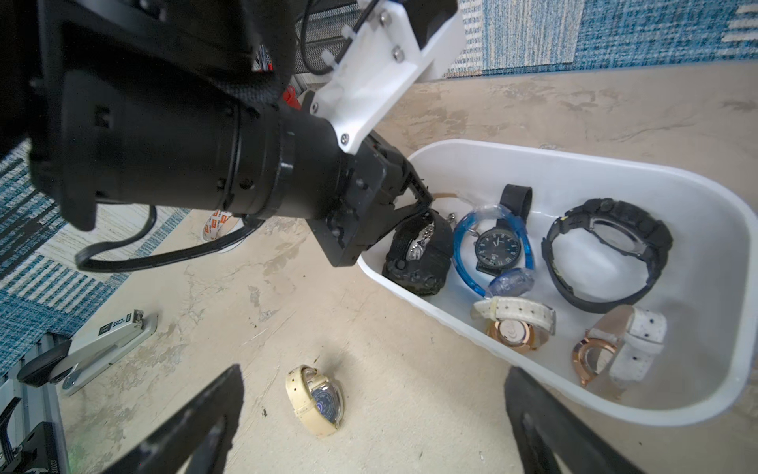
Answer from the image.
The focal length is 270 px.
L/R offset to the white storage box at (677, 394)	Right 20 centimetres
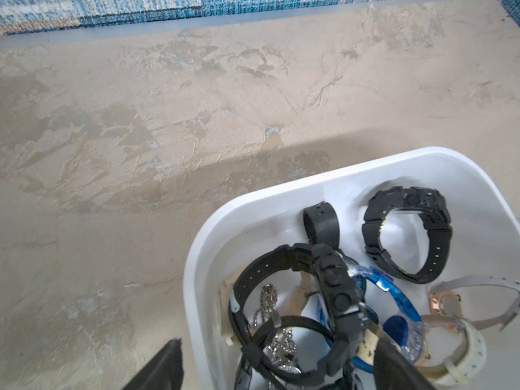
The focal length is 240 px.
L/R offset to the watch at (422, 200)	Right 11 centimetres
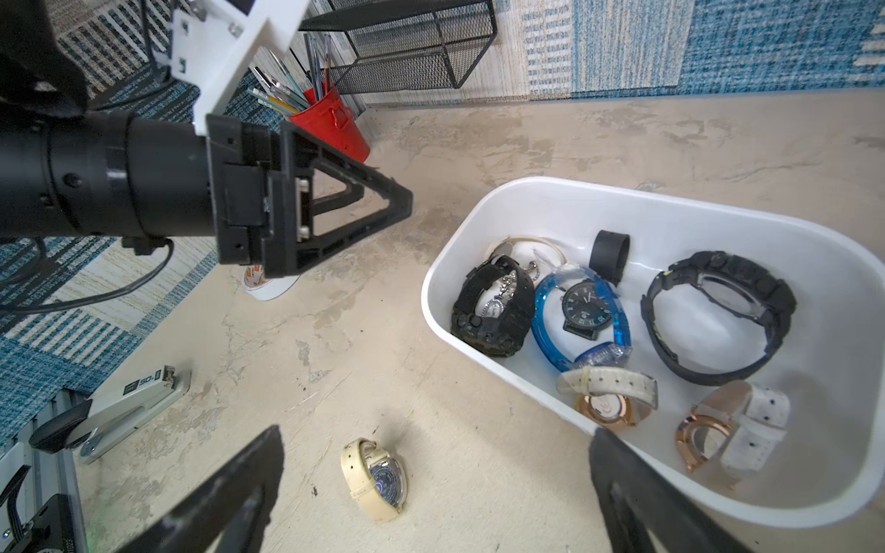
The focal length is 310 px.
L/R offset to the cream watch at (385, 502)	Left 4 centimetres
